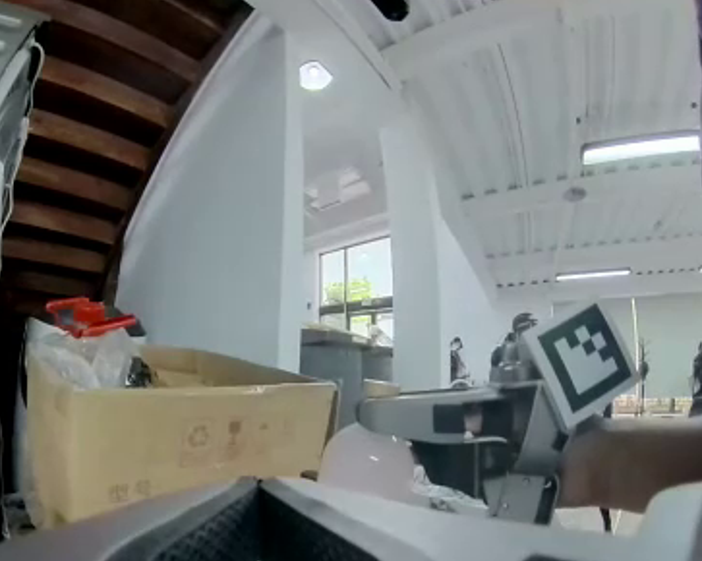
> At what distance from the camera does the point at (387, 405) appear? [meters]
Its depth is about 0.208 meters.
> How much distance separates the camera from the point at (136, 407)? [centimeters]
24.6 centimeters.
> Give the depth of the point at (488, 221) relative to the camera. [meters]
4.069 meters, roughly.
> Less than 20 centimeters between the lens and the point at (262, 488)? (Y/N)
Y
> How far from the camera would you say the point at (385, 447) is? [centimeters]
Roughly 21.1 centimeters.
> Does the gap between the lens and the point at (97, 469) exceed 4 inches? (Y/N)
Y
